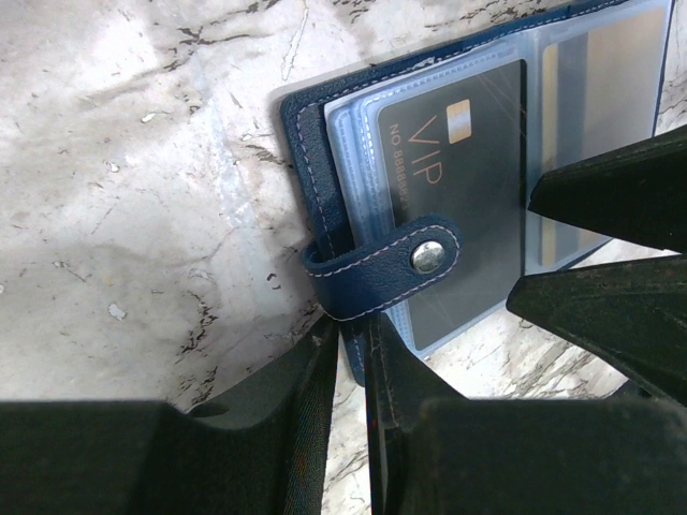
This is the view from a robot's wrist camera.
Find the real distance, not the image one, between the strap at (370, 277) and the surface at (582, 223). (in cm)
8.7 cm.
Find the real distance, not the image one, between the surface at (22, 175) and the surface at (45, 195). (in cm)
0.5 cm.
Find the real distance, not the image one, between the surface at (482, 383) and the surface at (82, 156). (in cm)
18.5 cm.
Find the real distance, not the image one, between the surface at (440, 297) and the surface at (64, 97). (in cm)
11.6 cm.
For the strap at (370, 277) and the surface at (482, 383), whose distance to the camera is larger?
The surface at (482, 383).
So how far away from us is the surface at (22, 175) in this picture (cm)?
9.6 cm.
